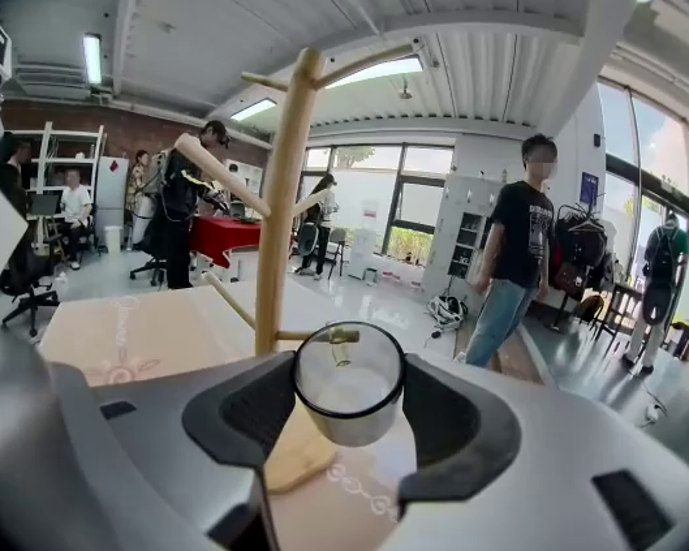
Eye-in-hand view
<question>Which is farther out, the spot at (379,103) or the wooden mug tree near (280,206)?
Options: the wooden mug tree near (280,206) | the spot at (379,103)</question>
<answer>the spot at (379,103)</answer>
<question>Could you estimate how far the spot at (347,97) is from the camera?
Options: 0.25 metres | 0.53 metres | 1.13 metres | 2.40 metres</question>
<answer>2.40 metres</answer>
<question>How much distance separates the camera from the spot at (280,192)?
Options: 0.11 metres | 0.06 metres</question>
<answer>0.11 metres</answer>
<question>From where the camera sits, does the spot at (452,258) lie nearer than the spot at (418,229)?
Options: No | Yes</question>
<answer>Yes</answer>
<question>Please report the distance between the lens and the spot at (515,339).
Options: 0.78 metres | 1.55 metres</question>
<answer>1.55 metres</answer>
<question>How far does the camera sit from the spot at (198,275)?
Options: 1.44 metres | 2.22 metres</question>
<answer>2.22 metres</answer>
